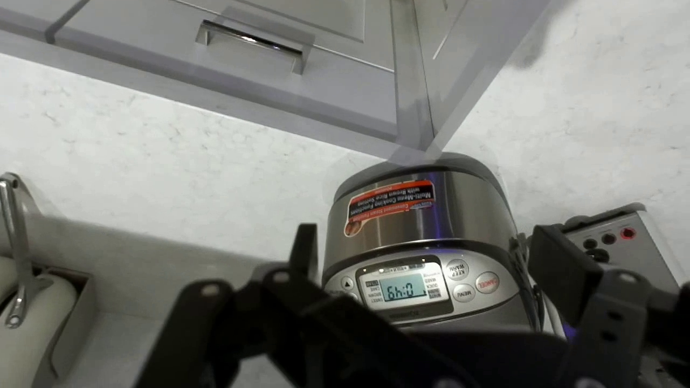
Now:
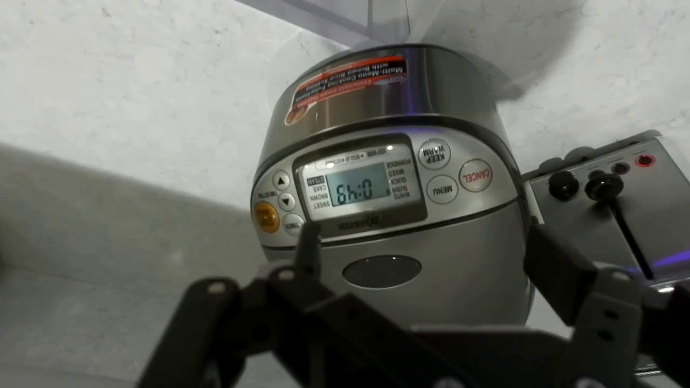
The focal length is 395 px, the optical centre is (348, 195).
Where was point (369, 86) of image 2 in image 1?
[407, 210]
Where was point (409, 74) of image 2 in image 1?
[436, 199]
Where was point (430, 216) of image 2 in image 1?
[456, 310]
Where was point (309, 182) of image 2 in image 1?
[367, 284]
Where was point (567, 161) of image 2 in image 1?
[567, 226]
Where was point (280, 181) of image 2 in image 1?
[346, 284]
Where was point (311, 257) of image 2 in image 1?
on the gripper
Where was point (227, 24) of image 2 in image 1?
[293, 150]
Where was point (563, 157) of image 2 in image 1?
[563, 223]
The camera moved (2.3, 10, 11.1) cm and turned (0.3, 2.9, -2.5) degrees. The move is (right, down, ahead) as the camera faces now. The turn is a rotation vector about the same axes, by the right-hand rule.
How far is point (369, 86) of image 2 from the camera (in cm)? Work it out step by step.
Same point in image 1: (407, 210)
Lens distortion: small
With the camera's turn undone = (407, 210) rotated by (-0.3, -2.9, 2.5) degrees = (386, 214)
Shift in y = 214 - 86 = 128 px
Pixels from centre = 214 - 195 = 19 px
Depth = (focal length * move down - pixels from centre * move ahead) / shift = (395 * 10 - 19 * 11.1) / 128 = (3950 - 210.9) / 128 = 3739.1 / 128 = 29.2 cm
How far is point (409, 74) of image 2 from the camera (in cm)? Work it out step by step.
Same point in image 1: (436, 199)
Lens distortion: small
With the camera's turn undone = (436, 199) rotated by (-0.3, -2.9, 2.5) degrees = (415, 204)
Shift in y = 204 - 74 = 130 px
Pixels from centre = 204 - 195 = 9 px
Depth = (focal length * move down - pixels from centre * move ahead) / shift = (395 * 10 - 9 * 11.1) / 130 = (3950 - 99.9) / 130 = 3850.1 / 130 = 29.6 cm
